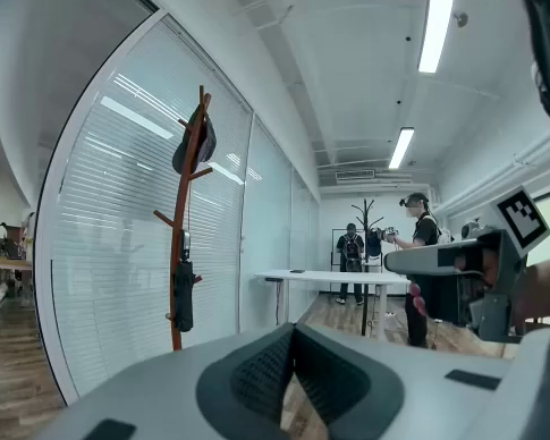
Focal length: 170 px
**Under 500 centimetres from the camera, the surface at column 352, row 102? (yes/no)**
yes

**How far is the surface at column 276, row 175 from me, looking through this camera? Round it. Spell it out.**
one hundred ninety-seven centimetres

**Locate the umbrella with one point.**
column 184, row 295

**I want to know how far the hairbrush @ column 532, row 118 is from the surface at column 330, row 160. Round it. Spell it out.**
hairbrush not found

